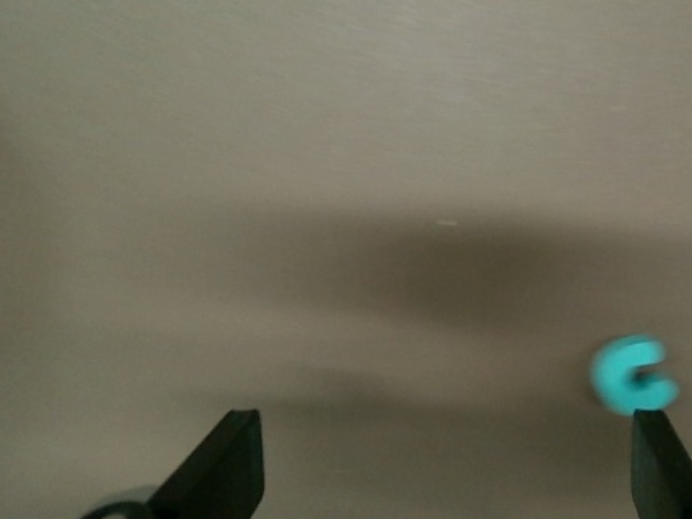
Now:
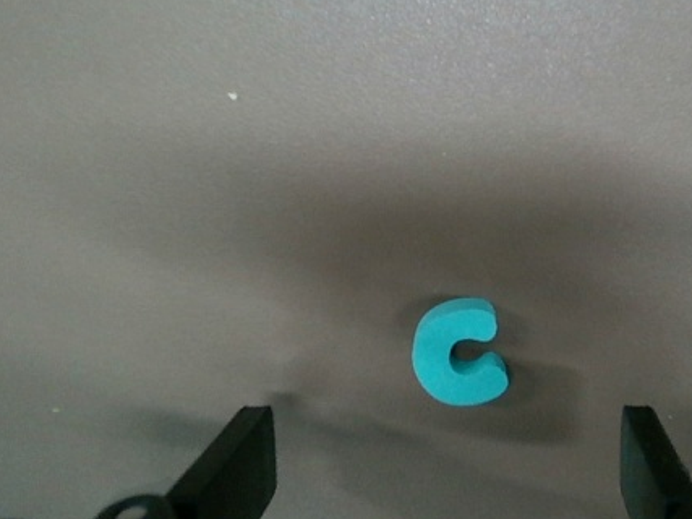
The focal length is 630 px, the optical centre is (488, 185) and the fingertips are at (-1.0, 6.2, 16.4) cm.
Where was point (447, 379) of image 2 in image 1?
[624, 393]
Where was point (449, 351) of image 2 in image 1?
[626, 373]
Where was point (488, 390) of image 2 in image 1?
[655, 402]
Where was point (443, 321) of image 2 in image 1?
[621, 353]
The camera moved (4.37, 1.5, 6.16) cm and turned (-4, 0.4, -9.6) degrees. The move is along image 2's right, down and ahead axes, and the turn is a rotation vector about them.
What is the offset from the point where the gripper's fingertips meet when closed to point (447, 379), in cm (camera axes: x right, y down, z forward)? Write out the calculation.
In image 1: (624, 393)
Lens distortion: small
With the camera's turn undone = (624, 393) rotated by (4, -0.4, 9.6) degrees = (584, 364)
Shift in x = 584 − 447 = 137 px
Pixels from centre = 584 − 488 = 96 px
Depth = (focal length × move right − pixels from centre × move ahead) / shift = (630 × 4.37 − 96 × 6.16) / 137 = (2753.1 − 591.36) / 137 = 2161.74 / 137 = 15.8 cm
Right of the camera = (x − centre x) × depth / focal length = (447 − 488) × 15.8 / 630 = -1.0 cm
Down from the camera = (y − centre y) × depth / focal length = (379 − 185) × 15.8 / 630 = 4.9 cm
Offset = (right, down, depth) − fingertips = (-1.0, 4.9, 15.8) − (-1.0, 6.2, 16.4) = (0.0, -1.3, -0.6) cm
Would the fingertips close on that exact spot? maybe
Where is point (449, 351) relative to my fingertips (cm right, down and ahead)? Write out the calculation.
In image 1: (626, 373)
Lens distortion: small
With the camera's turn undone = (626, 373) rotated by (4, -0.4, 9.6) degrees = (590, 345)
Shift in x = 590 − 449 = 141 px
Pixels from centre = 590 − 488 = 102 px
Depth = (focal length × move right − pixels from centre × move ahead) / shift = (630 × 4.37 − 102 × 6.16) / 141 = (2753.1 − 628.32) / 141 = 2124.78 / 141 = 15.1 cm
Right of the camera = (x − centre x) × depth / focal length = (449 − 488) × 15.1 / 630 = -0.9 cm
Down from the camera = (y − centre y) × depth / focal length = (351 − 185) × 15.1 / 630 = 4.0 cm
Offset = (right, down, depth) − fingertips = (-0.9, 4.0, 15.1) − (-1.0, 6.2, 16.4) = (0.1, -2.2, -1.3) cm
Would the fingertips close on that exact spot? no
